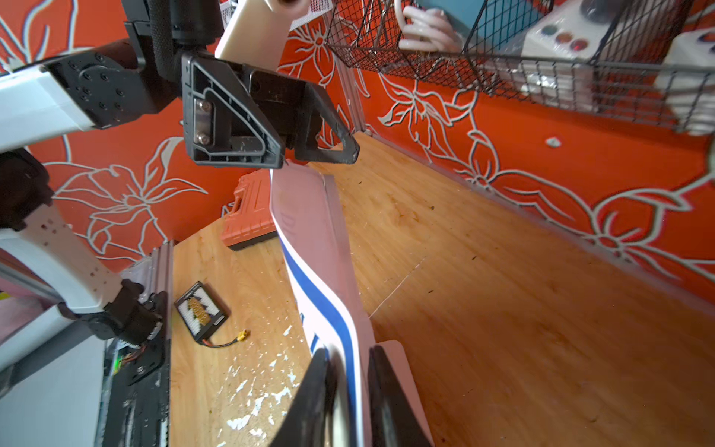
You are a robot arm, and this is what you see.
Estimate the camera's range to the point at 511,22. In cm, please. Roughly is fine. 27 centimeters
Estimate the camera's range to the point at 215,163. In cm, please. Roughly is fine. 18 centimeters
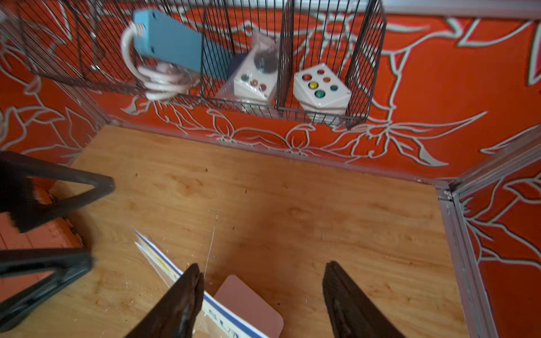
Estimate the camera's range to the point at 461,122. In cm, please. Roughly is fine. 40 centimeters
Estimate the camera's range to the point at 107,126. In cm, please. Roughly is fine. 71 centimeters
